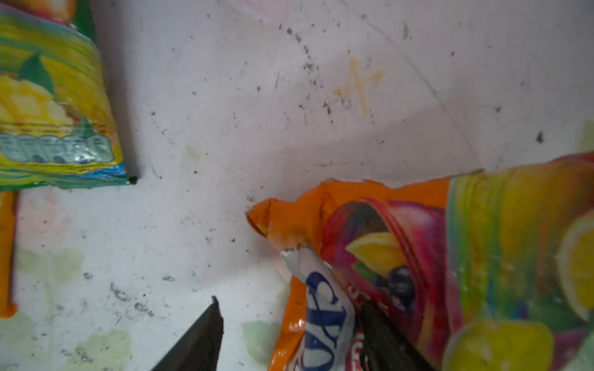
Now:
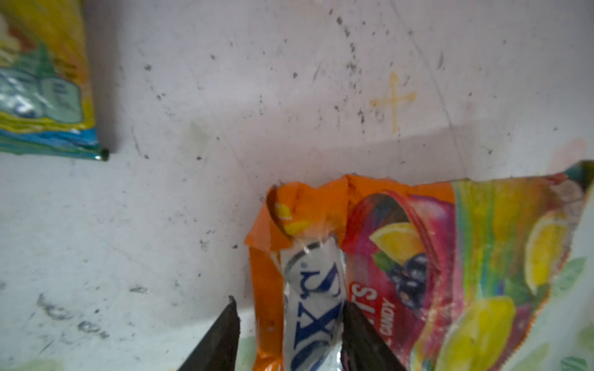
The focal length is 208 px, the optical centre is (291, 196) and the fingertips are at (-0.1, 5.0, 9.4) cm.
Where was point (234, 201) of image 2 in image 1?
[227, 202]
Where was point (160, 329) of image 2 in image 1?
[187, 310]
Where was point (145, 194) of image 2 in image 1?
[163, 205]
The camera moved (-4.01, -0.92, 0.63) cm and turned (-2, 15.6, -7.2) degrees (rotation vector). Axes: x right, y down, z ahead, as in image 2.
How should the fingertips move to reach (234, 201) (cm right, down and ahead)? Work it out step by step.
Same point in image 1: (227, 202)
Lens distortion: small
With the camera's turn undone = (227, 202) rotated by (2, -15.6, 7.2) degrees = (158, 182)
Parallax in x = 158 - 234 = -76 px
Pixels from centre = 158 - 291 = -133 px
Depth = (focal length * move right - pixels from centre * move ahead) / parallax = (208 * (-4.01) - (-133) * 0.63) / (-76) = (-834.08 - (-83.79)) / (-76) = -750.29 / (-76) = 9.9 cm
Right of the camera = (x - centre x) * depth / focal length = (234 - 291) * 9.9 / 208 = -2.7 cm
Down from the camera = (y - centre y) * depth / focal length = (201 - 196) * 9.9 / 208 = 0.2 cm
Offset = (right, down, depth) - fingertips = (-2.7, 0.2, 9.9) - (-0.1, 5.0, 9.4) = (-2.6, -4.8, 0.5) cm
Between the fingers? no
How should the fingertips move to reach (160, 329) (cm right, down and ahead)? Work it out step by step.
Same point in image 1: (187, 310)
Lens distortion: small
With the camera's turn undone = (187, 310) rotated by (2, -15.6, 7.2) degrees = (89, 303)
Parallax in x = 89 - 160 = -71 px
Pixels from centre = 89 - 291 = -202 px
Depth = (focal length * move right - pixels from centre * move ahead) / parallax = (208 * (-4.01) - (-202) * 0.63) / (-71) = (-834.08 - (-127.26)) / (-71) = -706.82 / (-71) = 10.0 cm
Right of the camera ≈ -6.3 cm
Down from the camera ≈ 5.9 cm
Offset = (right, down, depth) - fingertips = (-6.3, 5.9, 10.0) - (-0.1, 5.0, 9.4) = (-6.2, 0.9, 0.6) cm
Between the fingers? no
